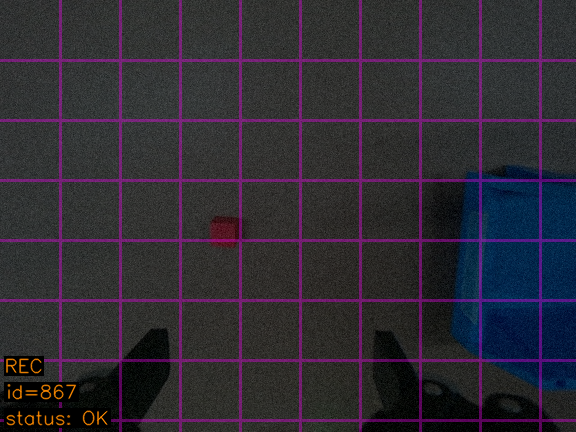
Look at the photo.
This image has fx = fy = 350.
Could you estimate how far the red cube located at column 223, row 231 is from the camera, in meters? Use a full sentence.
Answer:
The range from the camera to the red cube located at column 223, row 231 is 0.478 meters.
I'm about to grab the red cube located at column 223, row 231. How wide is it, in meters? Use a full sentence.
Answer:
Measured across, the red cube located at column 223, row 231 comes to 0.041 meters.
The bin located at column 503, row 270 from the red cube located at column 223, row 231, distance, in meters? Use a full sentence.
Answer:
The vector from the bin located at column 503, row 270 to the red cube located at column 223, row 231 has a length of 0.414 meters.
